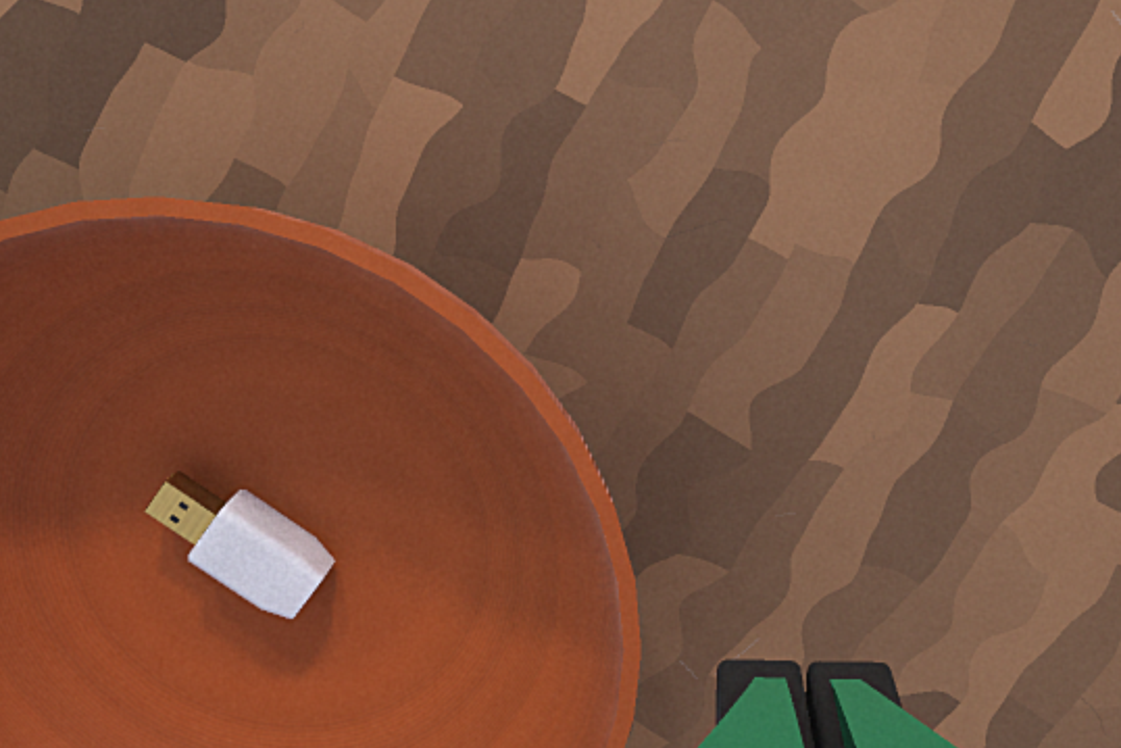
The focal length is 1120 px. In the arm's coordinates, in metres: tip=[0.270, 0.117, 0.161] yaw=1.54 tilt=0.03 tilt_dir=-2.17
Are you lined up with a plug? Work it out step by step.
Plug: pixel (244, 544)
Spot straight below the gripper: (770, 447)
Gap right in the image ≈ -0.102 m
Gap up in the image ≈ -0.018 m
Image right, in the arm's axes = (cos(yaw), sin(yaw)) = (cos(1.54), sin(1.54)) = (0.031, 1.000)
Image up, in the arm's axes = (-sin(yaw), cos(yaw)) = (-1.000, 0.031)
Move = gap right · image right + gap up · image up = -0.102 · (0.031, 1.000) + (-0.018) · (-1.000, 0.031) = (0.015, -0.103) m
Goal = tip + move = (0.270, 0.117) + (0.015, -0.103) = (0.285, 0.014) m
Length of the move = √(0.015² + (-0.103)²) = 0.104 m
Lined up (within 0.02 m)? 0.104 ≥ 0.02, so no
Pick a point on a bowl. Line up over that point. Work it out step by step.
Bowl: pixel (90, 615)
Spot straight below the gripper: (770, 447)
Gap right in the image ≈ -0.140 m
Gap up in the image ≈ -0.040 m
Image right, in the arm's axes = (cos(yaw), sin(yaw)) = (cos(1.54), sin(1.54)) = (0.031, 1.000)
Image up, in the arm's axes = (-sin(yaw), cos(yaw)) = (-1.000, 0.031)
Move = gap right · image right + gap up · image up = -0.140 · (0.031, 1.000) + (-0.040) · (-1.000, 0.031) = (0.036, -0.141) m
Goal = tip + move = (0.270, 0.117) + (0.036, -0.141) = (0.306, -0.024) m
Length of the move = √(0.036² + (-0.141)²) = 0.146 m
Lined up before the move (within 0.02 m)? 0.146 ≥ 0.02, so no
